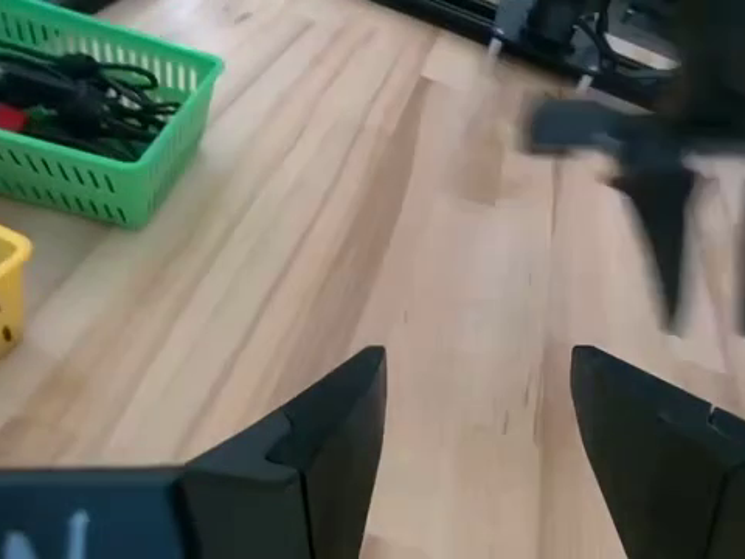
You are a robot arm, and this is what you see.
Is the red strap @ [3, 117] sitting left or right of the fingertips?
left
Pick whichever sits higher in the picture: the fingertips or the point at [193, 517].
the fingertips
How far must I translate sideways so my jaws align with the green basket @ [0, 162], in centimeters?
21.8 centimeters to the left
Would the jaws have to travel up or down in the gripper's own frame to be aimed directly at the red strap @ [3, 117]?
up
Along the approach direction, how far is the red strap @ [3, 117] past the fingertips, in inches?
6.1 inches
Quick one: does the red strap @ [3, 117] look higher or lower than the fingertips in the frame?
higher
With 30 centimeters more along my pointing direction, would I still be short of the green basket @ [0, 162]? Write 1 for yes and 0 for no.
0
